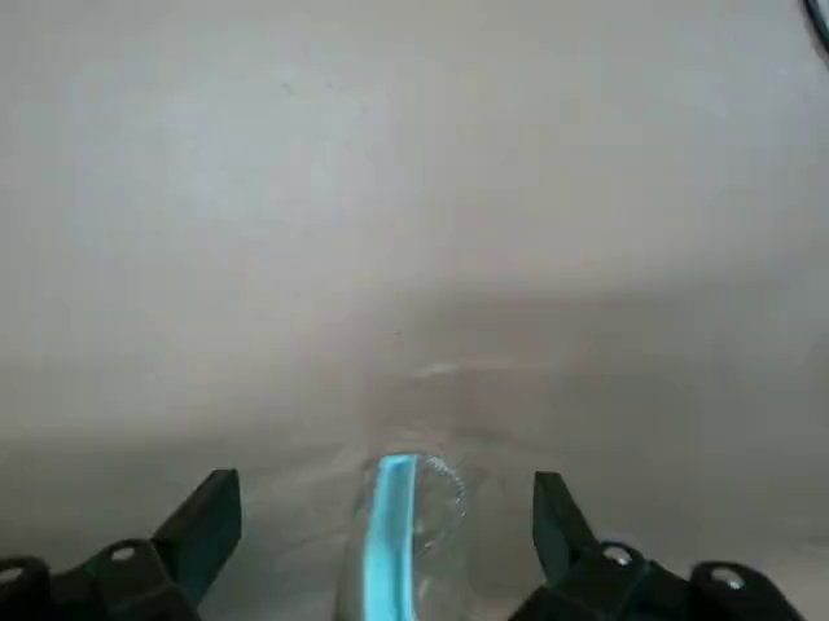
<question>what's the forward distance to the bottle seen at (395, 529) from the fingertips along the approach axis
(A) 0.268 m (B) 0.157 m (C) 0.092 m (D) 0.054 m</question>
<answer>(C) 0.092 m</answer>
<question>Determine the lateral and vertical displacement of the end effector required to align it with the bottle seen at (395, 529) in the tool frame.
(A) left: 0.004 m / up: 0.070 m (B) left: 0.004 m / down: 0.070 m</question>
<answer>(B) left: 0.004 m / down: 0.070 m</answer>
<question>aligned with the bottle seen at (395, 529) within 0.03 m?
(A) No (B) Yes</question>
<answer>(A) No</answer>
